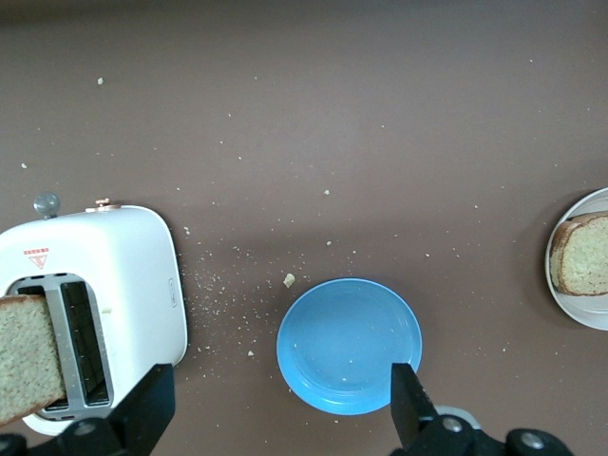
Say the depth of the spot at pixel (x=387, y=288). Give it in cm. Estimated at 49.1 cm.
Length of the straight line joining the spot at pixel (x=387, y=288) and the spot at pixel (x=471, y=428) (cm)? Estimated: 39.5 cm.
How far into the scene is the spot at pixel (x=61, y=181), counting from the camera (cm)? 49.6 cm or so.
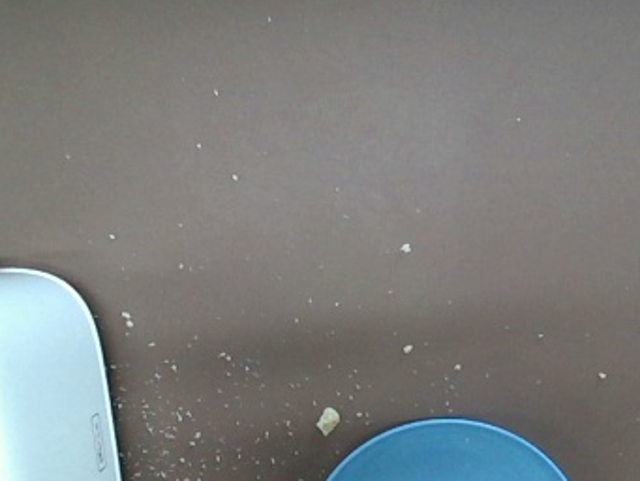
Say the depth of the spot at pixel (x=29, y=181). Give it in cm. Estimated at 50.9 cm.
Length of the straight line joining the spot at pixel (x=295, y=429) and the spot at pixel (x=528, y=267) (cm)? Estimated: 19.7 cm.
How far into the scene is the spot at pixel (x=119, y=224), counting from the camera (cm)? 50.6 cm or so.
